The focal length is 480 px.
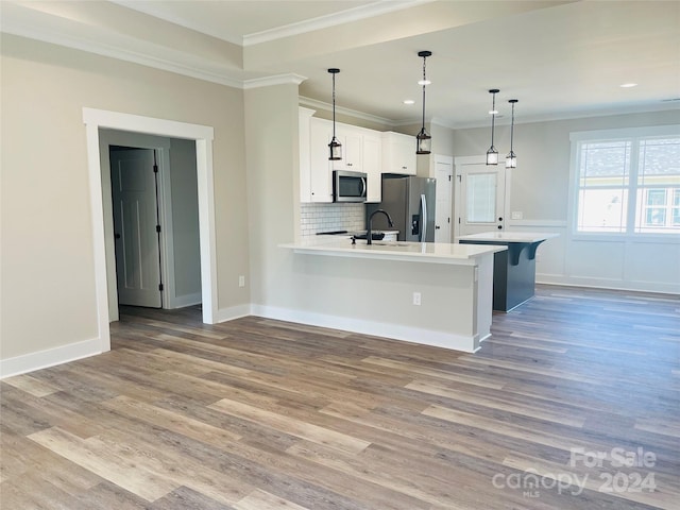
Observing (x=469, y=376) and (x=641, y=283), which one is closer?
(x=469, y=376)

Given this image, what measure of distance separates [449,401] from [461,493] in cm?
105

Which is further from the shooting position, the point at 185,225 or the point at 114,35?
the point at 185,225

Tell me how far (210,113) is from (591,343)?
446 centimetres

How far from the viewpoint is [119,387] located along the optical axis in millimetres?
3508

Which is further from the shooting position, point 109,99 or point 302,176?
point 302,176

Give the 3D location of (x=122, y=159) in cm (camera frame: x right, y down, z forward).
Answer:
(-287, -126, 634)

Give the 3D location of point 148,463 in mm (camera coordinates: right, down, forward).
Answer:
(-986, 1073, 2467)

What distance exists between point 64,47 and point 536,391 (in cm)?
451

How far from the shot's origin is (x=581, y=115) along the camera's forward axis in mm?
7320

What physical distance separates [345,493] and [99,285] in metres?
3.08

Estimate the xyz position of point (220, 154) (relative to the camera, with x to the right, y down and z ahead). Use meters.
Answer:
(-1.32, -1.11, 5.30)

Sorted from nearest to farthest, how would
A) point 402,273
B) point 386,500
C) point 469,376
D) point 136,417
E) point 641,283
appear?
point 386,500 < point 136,417 < point 469,376 < point 402,273 < point 641,283

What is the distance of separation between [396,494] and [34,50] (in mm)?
4049

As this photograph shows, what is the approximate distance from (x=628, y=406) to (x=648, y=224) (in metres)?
4.94

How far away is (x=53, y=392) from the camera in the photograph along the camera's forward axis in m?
3.40

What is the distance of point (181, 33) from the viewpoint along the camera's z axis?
4.30 meters

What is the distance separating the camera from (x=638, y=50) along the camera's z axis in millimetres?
4254

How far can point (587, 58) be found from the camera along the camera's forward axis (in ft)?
14.8

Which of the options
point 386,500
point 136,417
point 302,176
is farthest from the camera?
point 302,176

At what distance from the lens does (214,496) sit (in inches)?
86.0

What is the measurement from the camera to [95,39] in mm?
3945

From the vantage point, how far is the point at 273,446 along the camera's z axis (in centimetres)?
263
